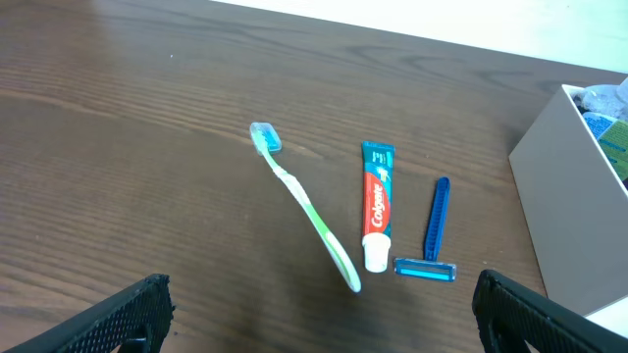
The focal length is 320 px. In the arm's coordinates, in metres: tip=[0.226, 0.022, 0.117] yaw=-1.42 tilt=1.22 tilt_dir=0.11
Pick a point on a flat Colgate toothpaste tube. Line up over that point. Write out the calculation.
Flat Colgate toothpaste tube: pixel (377, 202)
Where the gripper would land: below the image
Error right in the image ~ 0.064 m
Error up in the image ~ 0.126 m
Image right, in the arm's axes = (cos(yaw), sin(yaw)) = (cos(-1.42), sin(-1.42)) = (0.150, -0.989)
Image up, in the arm's axes = (-sin(yaw), cos(yaw)) = (0.989, 0.150)
Move = error right * image right + error up * image up = 0.064 * (0.150, -0.989) + 0.126 * (0.989, 0.150) = (0.134, -0.044) m
Goal = tip + move = (0.226, 0.022) + (0.134, -0.044) = (0.360, -0.022) m
Length of the move = sqrt(0.134**2 + (-0.044)**2) = 0.141 m
Lined up before the move (within 0.02 m)? 0.141 >= 0.02, so no
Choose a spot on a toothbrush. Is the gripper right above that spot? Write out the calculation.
Toothbrush: pixel (304, 211)
Where the gripper would land: below the image
Error right in the image ~ 0.005 m
Error up in the image ~ 0.128 m
Image right, in the arm's axes = (cos(yaw), sin(yaw)) = (cos(-1.42), sin(-1.42)) = (0.150, -0.989)
Image up, in the arm's axes = (-sin(yaw), cos(yaw)) = (0.989, 0.150)
Move = error right * image right + error up * image up = 0.005 * (0.150, -0.989) + 0.128 * (0.989, 0.150) = (0.127, 0.014) m
Goal = tip + move = (0.226, 0.022) + (0.127, 0.014) = (0.353, 0.036) m
Length of the move = sqrt(0.127**2 + 0.014**2) = 0.128 m
Lined up (within 0.02 m)? 0.128 >= 0.02, so no
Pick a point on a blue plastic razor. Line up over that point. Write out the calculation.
Blue plastic razor: pixel (435, 230)
Where the gripper would land: below the image
Error right in the image ~ 0.115 m
Error up in the image ~ 0.111 m
Image right, in the arm's axes = (cos(yaw), sin(yaw)) = (cos(-1.42), sin(-1.42)) = (0.150, -0.989)
Image up, in the arm's axes = (-sin(yaw), cos(yaw)) = (0.989, 0.150)
Move = error right * image right + error up * image up = 0.115 * (0.150, -0.989) + 0.111 * (0.989, 0.150) = (0.127, -0.097) m
Goal = tip + move = (0.226, 0.022) + (0.127, -0.097) = (0.353, -0.075) m
Length of the move = sqrt(0.127**2 + (-0.097)**2) = 0.160 m
Lined up before the move (within 0.02 m)? 0.160 >= 0.02, so no
